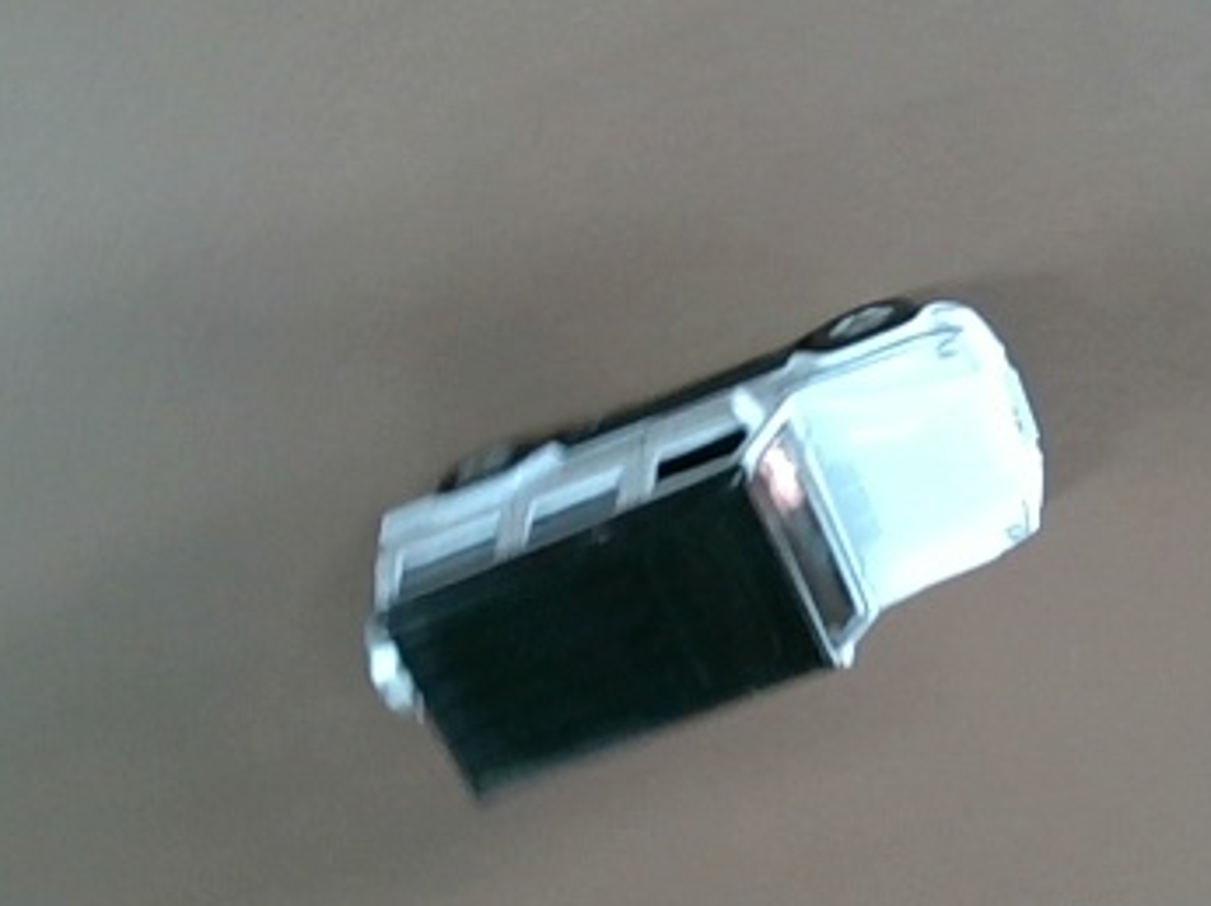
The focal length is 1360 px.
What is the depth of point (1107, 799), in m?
0.310
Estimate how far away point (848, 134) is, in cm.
26.1
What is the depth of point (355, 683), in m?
0.295
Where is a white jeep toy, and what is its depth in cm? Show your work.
Position in the image: (708, 543)
Opposite edges: (371, 680), (1033, 414)
Span in the image = √((1033 - 371)² + (680 - 414)²) = 713 px
True span ≈ 13.3 cm
Distance = focal length × true span / span in the image = 1360 × 13.3 / 713 = 25.4 cm
